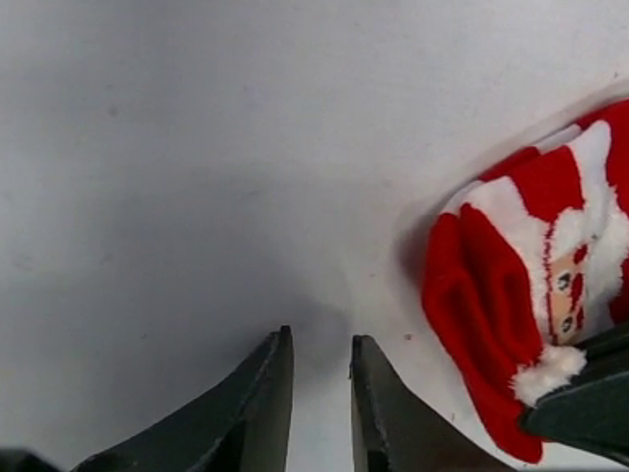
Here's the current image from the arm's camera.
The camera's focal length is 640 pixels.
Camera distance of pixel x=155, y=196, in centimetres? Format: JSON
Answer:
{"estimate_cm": 12.2}
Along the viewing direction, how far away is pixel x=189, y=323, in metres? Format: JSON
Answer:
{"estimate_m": 0.137}
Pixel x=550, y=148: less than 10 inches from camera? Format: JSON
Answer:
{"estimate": true}
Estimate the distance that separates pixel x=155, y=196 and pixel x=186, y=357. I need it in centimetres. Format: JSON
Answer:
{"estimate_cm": 3.8}
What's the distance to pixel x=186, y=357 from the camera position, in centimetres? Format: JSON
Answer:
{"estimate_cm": 13.9}
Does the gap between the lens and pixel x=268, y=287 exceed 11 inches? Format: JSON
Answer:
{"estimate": false}
